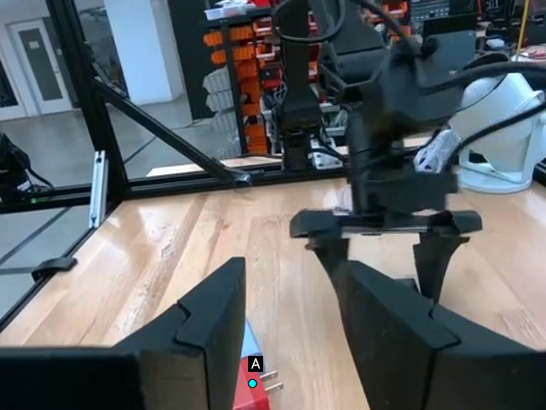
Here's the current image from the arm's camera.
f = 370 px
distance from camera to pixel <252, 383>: 28.6 centimetres.
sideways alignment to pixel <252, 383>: 1.2 centimetres to the left.
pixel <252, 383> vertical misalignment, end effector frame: 17.1 centimetres down.
